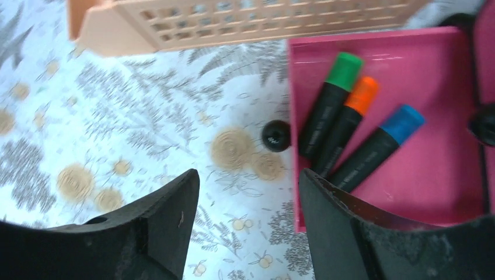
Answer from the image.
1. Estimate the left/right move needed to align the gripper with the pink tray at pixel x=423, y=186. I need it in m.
Right 0.169 meters.
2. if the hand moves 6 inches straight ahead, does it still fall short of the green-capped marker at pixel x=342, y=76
No.
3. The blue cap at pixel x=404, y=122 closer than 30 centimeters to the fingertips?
Yes.
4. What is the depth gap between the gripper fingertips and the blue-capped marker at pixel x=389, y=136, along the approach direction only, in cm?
7.0 centimeters.
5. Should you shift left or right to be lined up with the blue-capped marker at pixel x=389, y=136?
Right.
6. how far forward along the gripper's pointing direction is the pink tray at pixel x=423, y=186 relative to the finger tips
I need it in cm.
4.2 centimeters.
